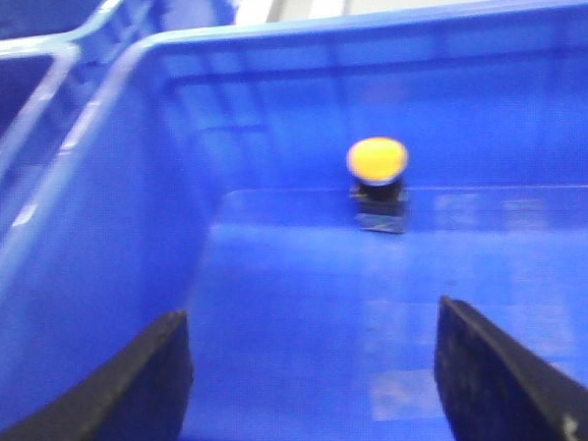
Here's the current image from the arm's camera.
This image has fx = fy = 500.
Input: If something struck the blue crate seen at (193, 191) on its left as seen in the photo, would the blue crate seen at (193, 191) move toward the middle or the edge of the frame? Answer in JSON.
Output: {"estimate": "the middle"}
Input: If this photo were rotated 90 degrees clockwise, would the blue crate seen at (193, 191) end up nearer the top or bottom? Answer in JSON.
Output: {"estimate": "top"}
